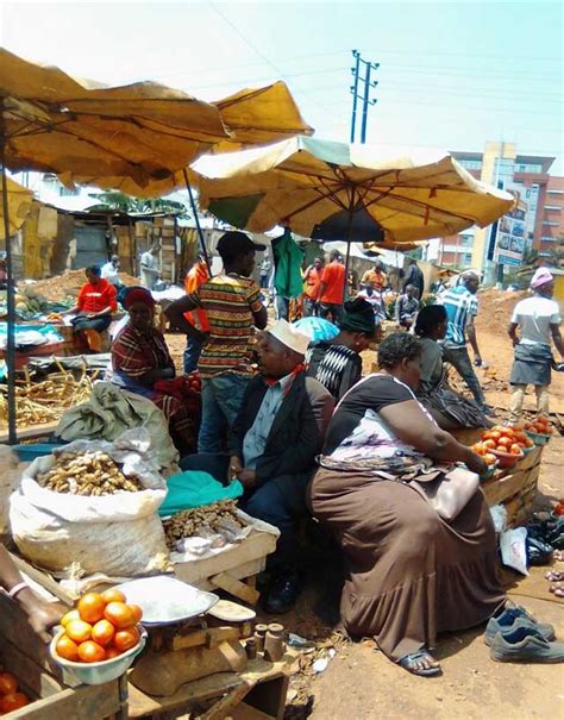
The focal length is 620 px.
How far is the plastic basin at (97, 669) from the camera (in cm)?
198.1
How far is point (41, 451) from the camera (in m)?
3.611
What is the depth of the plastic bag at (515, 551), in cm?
428.9
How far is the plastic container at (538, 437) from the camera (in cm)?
522.9
